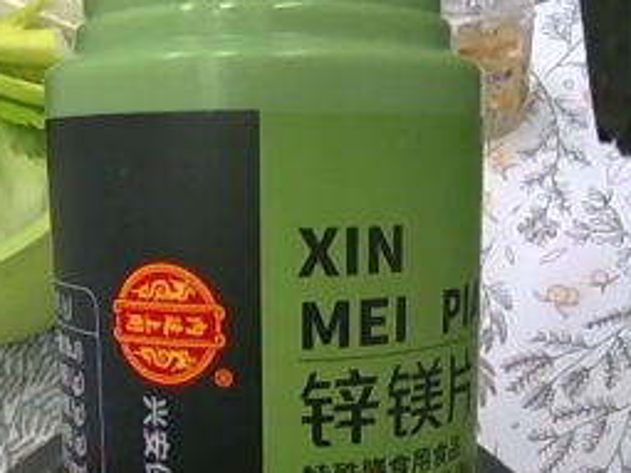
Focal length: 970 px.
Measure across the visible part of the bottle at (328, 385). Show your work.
Actual size ≈ 4.4 cm
Opposite edges: (65, 385), (476, 385)
Apparent size = 476 − 65 = 411 px
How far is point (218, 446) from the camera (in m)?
0.093
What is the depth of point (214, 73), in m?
0.087
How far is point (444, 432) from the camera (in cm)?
10.1
